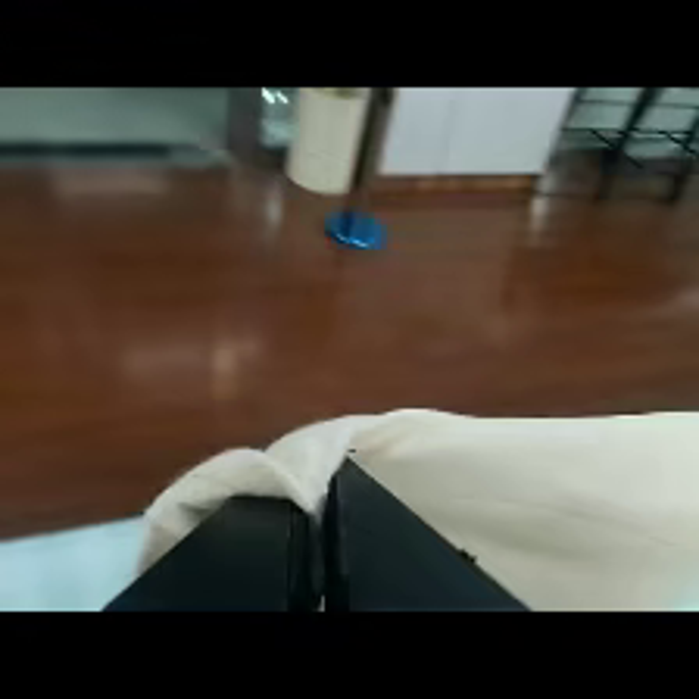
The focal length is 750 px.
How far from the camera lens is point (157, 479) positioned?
2.914 feet

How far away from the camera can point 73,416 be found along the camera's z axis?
938 millimetres

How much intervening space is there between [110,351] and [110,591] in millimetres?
386

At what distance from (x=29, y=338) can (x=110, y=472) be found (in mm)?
273

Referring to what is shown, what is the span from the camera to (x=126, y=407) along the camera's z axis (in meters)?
0.969

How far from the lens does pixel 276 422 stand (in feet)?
3.293

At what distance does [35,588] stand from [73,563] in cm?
4.3

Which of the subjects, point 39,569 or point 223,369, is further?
point 223,369

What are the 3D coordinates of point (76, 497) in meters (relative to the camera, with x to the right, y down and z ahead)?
(-0.281, 0.154, 0.844)

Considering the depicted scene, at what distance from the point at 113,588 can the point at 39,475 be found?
0.568 ft

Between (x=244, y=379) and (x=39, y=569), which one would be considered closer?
(x=39, y=569)

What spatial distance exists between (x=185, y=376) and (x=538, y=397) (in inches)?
21.31

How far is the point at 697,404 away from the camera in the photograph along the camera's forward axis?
48.57 inches

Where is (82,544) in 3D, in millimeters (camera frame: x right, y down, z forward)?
(-259, 195, 799)

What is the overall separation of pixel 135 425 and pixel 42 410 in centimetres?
11.7

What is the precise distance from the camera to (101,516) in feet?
2.731

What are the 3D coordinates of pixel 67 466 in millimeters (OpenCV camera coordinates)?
(-302, 123, 875)

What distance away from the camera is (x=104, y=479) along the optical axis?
34.35 inches

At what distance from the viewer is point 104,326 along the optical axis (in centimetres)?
109.0

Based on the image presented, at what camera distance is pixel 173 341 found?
43.16 inches
